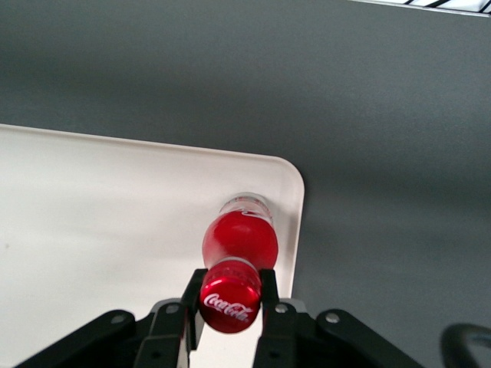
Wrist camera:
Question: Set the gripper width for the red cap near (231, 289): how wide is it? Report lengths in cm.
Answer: Just about 2.4 centimetres.

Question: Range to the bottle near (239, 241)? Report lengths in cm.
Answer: Roughly 16.2 centimetres.

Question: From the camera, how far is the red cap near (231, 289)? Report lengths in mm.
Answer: 118 millimetres or so.

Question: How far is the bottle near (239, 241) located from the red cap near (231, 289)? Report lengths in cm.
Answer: It comes to 4.6 centimetres.

